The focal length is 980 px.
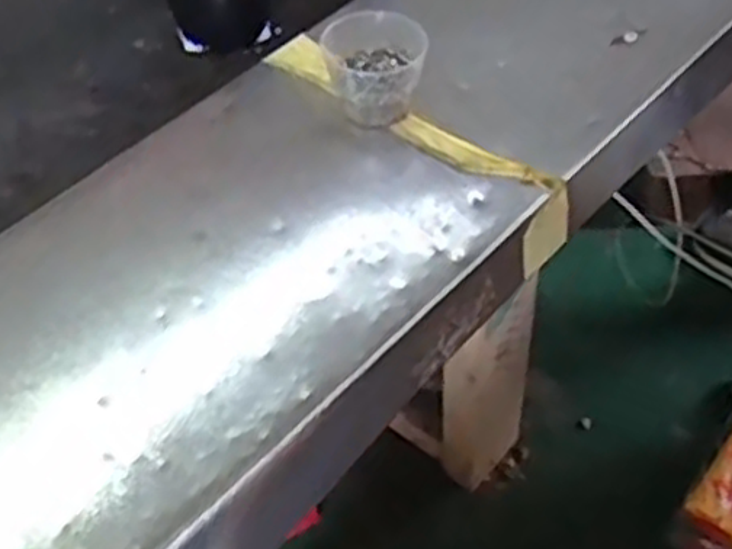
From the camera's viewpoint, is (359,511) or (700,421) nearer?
(359,511)

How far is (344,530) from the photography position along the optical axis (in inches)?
46.16

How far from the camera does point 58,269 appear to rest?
54.1 centimetres

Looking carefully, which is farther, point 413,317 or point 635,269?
point 635,269

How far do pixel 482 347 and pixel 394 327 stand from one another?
484mm

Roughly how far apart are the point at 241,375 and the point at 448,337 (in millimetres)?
116

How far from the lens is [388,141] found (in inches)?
23.85

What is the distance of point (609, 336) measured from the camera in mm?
1367

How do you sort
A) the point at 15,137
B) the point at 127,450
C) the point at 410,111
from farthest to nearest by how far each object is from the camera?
1. the point at 15,137
2. the point at 410,111
3. the point at 127,450

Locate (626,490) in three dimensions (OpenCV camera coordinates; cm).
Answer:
(33.4, 27.6, 126.4)

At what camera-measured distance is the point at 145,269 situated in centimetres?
54.2

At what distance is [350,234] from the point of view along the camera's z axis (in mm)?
555

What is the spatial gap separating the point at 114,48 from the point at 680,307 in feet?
2.853

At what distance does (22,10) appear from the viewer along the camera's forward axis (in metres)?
0.781

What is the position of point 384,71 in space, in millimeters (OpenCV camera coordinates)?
(11, -123, 589)

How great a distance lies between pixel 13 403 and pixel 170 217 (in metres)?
0.136

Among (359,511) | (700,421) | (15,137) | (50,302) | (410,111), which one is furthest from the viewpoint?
(700,421)

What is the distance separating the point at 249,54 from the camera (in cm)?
73.1

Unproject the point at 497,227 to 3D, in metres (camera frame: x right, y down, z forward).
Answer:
(0.075, -0.027, 0.554)

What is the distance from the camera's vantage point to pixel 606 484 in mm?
1266

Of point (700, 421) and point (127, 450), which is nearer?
point (127, 450)

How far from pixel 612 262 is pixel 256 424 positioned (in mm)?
917

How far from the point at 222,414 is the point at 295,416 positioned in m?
0.036
